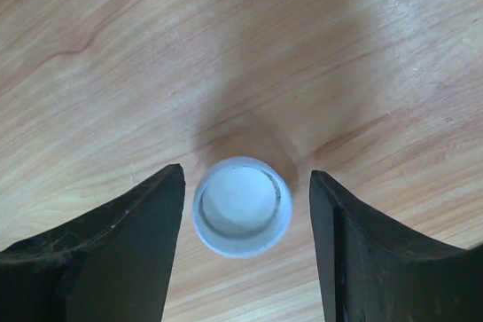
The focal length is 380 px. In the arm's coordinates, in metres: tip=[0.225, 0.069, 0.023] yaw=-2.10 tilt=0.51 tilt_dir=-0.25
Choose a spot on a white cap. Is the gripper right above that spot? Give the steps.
White cap: at (243, 207)
Spot straight below the gripper: (245, 175)
Error right in the picture ≈ 0.000 m
Error up in the picture ≈ -0.010 m
Picture right, in the arm's axes = (cos(yaw), sin(yaw)) = (cos(-2.10), sin(-2.10)) = (-0.505, -0.863)
Picture up, in the arm's axes = (-sin(yaw), cos(yaw)) = (0.863, -0.505)
Move = error right × picture right + error up × picture up = 0.000 × (-0.505, -0.863) + (-0.010) × (0.863, -0.505) = (-0.009, 0.005) m
Goal = tip + move = (0.225, 0.069) + (-0.009, 0.005) = (0.216, 0.074) m
Length of the move = √((-0.009)² + 0.005²) = 0.010 m
Lined up (within 0.02 m)? 0.010 < 0.02, so yes
